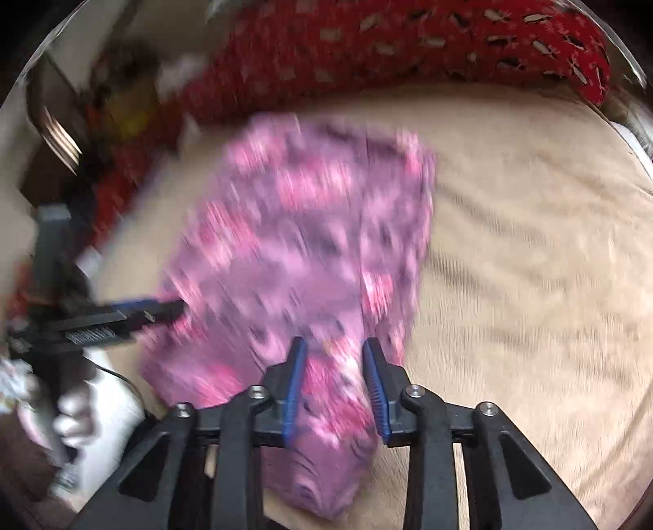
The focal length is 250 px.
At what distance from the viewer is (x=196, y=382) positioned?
0.143 m

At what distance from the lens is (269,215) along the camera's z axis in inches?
7.35

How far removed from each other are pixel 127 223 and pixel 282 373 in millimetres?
743

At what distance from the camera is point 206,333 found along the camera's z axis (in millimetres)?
160

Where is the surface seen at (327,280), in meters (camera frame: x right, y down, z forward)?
(0.000, 0.002, 0.148)

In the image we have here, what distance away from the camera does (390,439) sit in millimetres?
64

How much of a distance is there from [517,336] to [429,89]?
0.354 metres

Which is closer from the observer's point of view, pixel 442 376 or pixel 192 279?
pixel 442 376

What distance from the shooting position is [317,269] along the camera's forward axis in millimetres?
153

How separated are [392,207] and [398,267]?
1.71 inches

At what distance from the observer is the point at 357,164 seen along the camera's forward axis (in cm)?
18.3

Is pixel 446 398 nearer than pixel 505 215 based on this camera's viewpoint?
Yes

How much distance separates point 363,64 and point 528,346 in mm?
479

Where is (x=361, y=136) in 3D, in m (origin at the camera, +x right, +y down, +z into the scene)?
(0.030, -0.122, 0.192)

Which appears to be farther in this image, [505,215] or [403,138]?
[403,138]

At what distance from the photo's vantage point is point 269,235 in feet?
0.583

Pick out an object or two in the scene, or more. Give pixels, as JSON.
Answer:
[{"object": "red patterned cover", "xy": [408, 53]}]

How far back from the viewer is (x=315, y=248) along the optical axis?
16.0cm
